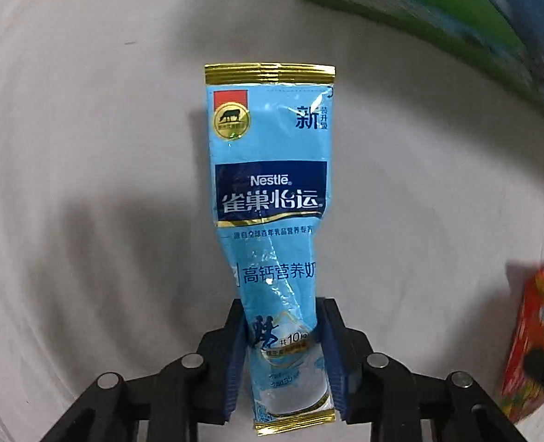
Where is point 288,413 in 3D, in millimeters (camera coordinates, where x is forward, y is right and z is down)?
(105, 7, 85)

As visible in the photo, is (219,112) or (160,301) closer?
(219,112)

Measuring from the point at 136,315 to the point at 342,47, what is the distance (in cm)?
15.3

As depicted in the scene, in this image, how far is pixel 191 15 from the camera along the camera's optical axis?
0.338 ft

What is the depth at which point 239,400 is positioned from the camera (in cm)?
12.5

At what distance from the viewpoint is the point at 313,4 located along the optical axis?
106 millimetres

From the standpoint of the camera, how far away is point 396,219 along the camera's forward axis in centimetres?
11.9

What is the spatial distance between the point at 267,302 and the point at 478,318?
132 mm

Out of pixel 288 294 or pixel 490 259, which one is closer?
pixel 288 294

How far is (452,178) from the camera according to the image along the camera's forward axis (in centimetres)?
11.9

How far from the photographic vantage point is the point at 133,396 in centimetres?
6.4

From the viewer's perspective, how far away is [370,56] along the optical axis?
11.0 centimetres

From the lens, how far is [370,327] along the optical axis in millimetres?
124

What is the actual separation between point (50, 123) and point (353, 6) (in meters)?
0.157

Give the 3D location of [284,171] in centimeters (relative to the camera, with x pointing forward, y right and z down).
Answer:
(9.1, 0.4, -1.6)

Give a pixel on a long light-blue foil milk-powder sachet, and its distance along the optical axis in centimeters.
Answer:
[271, 194], 9.2 centimeters

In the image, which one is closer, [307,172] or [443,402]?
[443,402]

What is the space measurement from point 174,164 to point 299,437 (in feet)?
0.519
